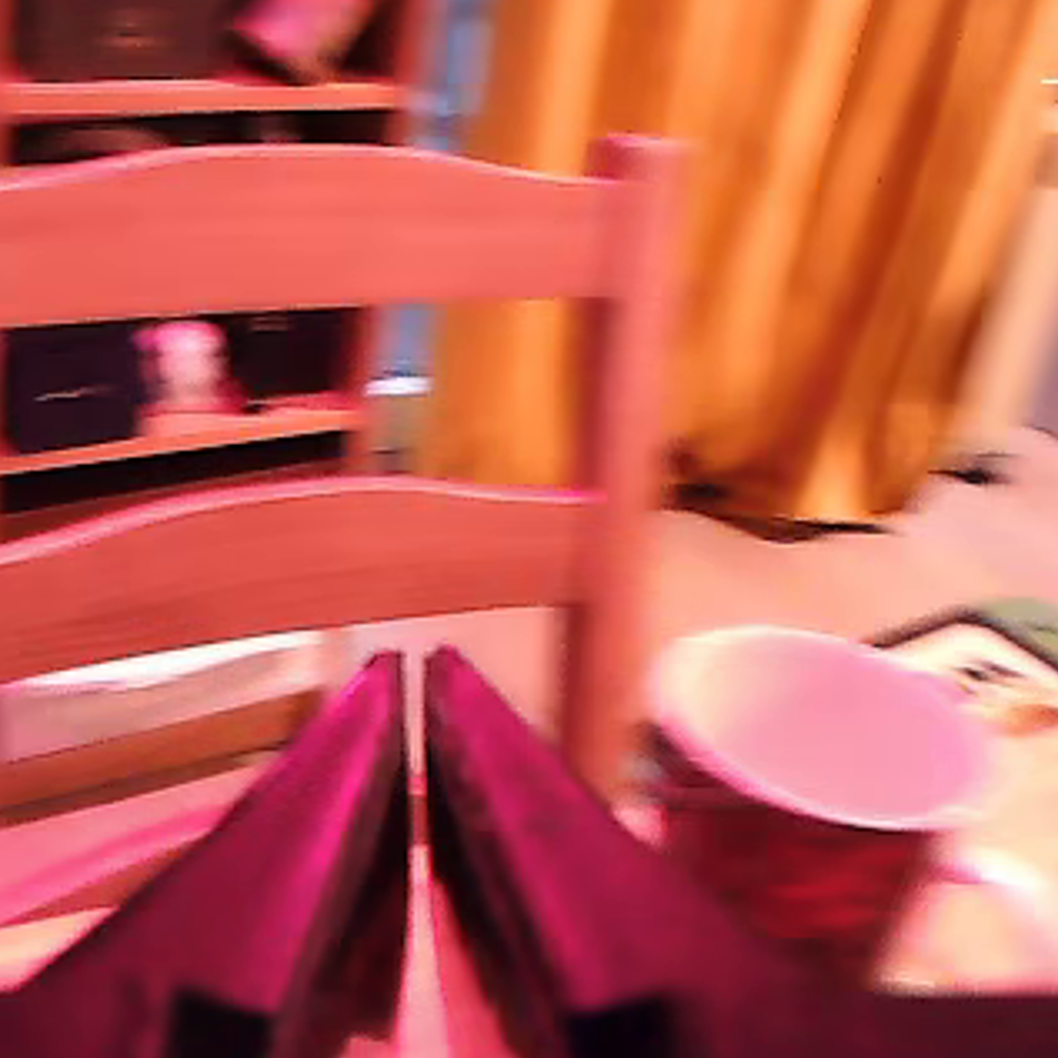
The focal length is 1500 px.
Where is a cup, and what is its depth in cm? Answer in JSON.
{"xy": [826, 769], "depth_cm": 41.5}
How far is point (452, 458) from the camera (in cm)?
194.0
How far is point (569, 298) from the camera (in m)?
0.599
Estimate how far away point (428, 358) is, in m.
1.900
